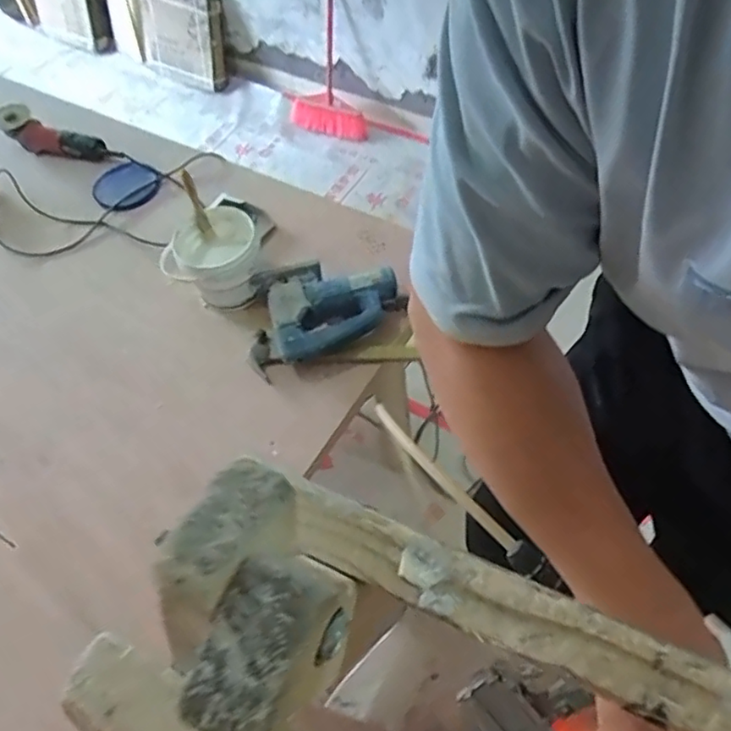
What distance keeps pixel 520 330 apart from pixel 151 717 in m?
0.258

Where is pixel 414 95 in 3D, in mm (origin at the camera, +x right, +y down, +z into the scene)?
(201, -1098, 2547)

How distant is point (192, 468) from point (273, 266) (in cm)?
42.2

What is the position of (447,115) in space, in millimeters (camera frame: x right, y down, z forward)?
(40, -121, 304)

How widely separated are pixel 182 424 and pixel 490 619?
0.939 metres

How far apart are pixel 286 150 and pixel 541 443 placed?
8.302ft

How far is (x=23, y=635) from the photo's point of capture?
907 millimetres

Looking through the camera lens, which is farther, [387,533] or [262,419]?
[262,419]

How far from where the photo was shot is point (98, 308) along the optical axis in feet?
4.034

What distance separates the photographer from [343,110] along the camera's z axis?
2.675 meters

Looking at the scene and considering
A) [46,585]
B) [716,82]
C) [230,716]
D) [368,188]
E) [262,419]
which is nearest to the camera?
[230,716]

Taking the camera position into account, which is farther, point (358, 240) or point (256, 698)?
point (358, 240)

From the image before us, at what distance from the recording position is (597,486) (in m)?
0.394

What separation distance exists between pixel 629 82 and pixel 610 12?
2.4 cm

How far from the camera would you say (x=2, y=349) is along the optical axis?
3.847 feet

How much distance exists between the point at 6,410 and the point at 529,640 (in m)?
1.114

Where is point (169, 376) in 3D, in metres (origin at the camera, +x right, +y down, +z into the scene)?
(-0.376, 0.022, 1.204)

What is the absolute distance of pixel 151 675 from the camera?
0.711 ft

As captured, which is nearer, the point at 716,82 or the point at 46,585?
the point at 716,82

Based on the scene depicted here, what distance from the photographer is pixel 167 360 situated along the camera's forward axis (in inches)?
47.89

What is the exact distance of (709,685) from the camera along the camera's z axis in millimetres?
200

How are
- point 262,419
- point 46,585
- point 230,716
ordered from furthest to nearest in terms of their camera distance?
point 262,419
point 46,585
point 230,716

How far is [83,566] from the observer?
958 millimetres
